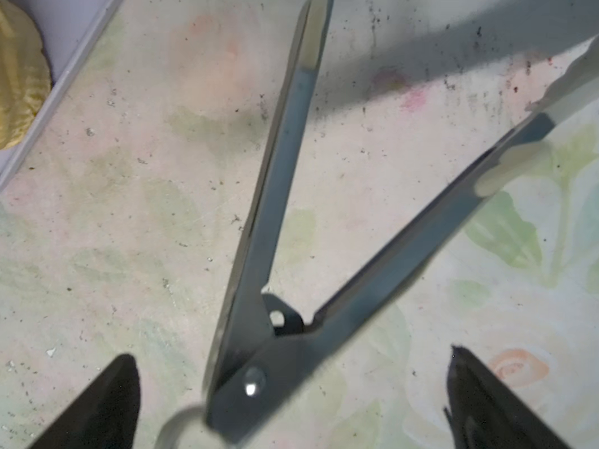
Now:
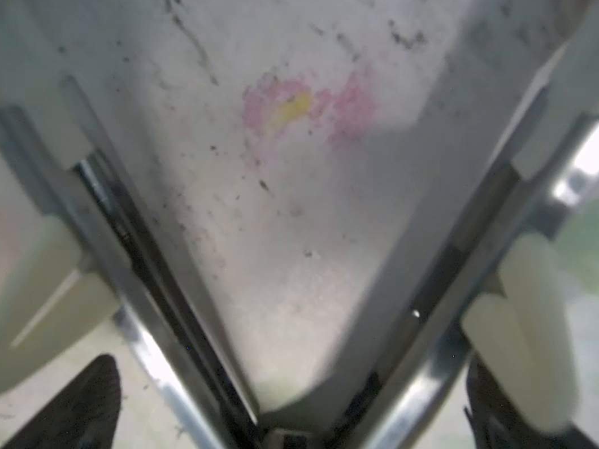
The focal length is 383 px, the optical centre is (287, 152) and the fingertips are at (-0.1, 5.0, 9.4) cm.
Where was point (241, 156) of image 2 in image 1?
[362, 92]
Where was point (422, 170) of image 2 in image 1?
[428, 139]
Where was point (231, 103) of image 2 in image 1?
[372, 69]
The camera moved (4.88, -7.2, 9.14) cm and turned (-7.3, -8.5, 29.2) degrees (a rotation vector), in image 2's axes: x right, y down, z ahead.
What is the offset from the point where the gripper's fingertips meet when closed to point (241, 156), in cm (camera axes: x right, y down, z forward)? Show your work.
Same point in image 1: (362, 92)
Lens distortion: small
With the camera's turn undone = (362, 92) rotated by (7.3, 8.5, -29.2) degrees = (369, -7)
Parallax in y = -7 - 156 = -163 px
Pixels from centre = -7 - 152 = -159 px
Depth = (focal length * move down - pixels from centre * move ahead) / parallax = (383 * (-7.2) - (-159) * 9.14) / (-163) = (-2757.6 - (-1453.26)) / (-163) = -1304.34 / (-163) = 8.0 cm
Right of the camera = (x - centre x) * depth / focal length = (241 - 287) * 8.0 / 383 = -1.0 cm
Down from the camera = (y - centre y) * depth / focal length = (156 - 152) * 8.0 / 383 = 0.1 cm
From the fingertips = (right, down, depth) - fingertips = (-1.0, 0.1, 8.0) - (-0.1, 5.0, 9.4) = (-0.9, -4.9, -1.4) cm
Between the fingers? no
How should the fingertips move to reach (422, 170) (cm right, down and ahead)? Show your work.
Same point in image 1: (428, 139)
Lens distortion: small
With the camera's turn undone = (428, 139) rotated by (7.3, 8.5, -29.2) degrees = (459, 0)
Parallax in y = 0 - 170 = -170 px
Pixels from centre = 0 - 152 = -152 px
Depth = (focal length * move down - pixels from centre * move ahead) / parallax = (383 * (-7.2) - (-152) * 9.14) / (-170) = (-2757.6 - (-1389.28)) / (-170) = -1368.32 / (-170) = 8.0 cm
Right of the camera = (x - centre x) * depth / focal length = (422 - 287) * 8.0 / 383 = 2.8 cm
Down from the camera = (y - centre y) * depth / focal length = (170 - 152) * 8.0 / 383 = 0.4 cm
From the fingertips = (right, down, depth) - fingertips = (2.8, 0.4, 8.0) - (-0.1, 5.0, 9.4) = (2.9, -4.6, -1.4) cm
Between the fingers? no
